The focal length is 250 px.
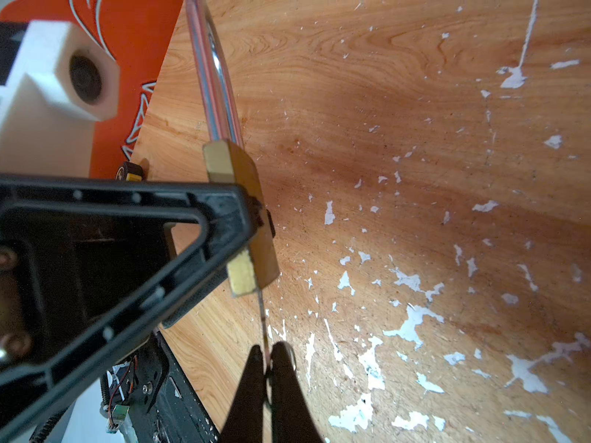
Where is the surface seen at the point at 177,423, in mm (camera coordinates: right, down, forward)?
(-138, 220, 281)

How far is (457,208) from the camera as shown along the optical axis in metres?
0.172

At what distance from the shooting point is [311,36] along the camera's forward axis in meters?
0.266

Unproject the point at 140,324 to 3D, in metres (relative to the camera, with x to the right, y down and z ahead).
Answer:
(-0.041, 0.025, 0.062)

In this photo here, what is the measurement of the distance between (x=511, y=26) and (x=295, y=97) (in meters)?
0.166

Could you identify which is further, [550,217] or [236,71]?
[236,71]

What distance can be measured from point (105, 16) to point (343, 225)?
583 millimetres

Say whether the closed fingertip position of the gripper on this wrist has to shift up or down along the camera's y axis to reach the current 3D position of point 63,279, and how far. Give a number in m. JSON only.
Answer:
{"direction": "up", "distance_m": 0.031}

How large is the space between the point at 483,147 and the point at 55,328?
0.738ft

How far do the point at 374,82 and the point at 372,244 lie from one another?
5.10 inches

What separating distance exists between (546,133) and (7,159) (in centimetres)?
26.5

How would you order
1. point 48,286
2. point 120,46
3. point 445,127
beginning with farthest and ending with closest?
1. point 120,46
2. point 445,127
3. point 48,286

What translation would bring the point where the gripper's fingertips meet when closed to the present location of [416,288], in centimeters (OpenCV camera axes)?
(9.1, -0.6, 8.2)

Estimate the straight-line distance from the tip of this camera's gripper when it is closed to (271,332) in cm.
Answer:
14.5

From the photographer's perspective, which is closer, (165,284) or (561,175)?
(165,284)

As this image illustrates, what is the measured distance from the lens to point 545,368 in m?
0.142

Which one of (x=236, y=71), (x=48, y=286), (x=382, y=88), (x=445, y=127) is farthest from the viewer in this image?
(x=236, y=71)

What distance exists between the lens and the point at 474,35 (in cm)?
18.3

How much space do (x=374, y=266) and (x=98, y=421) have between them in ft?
1.638

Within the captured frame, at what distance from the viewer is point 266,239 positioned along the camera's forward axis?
0.080 m

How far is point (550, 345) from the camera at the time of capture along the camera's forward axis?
14.2cm

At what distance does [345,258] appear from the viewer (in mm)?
206

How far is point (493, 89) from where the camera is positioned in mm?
172

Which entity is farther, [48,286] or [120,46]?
[120,46]

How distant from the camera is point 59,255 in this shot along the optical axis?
6.8cm

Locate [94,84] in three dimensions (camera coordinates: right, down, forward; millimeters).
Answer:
(-97, -62, 108)

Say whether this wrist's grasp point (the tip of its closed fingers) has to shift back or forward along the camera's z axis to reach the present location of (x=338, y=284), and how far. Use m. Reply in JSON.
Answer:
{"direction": "forward", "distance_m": 0.110}
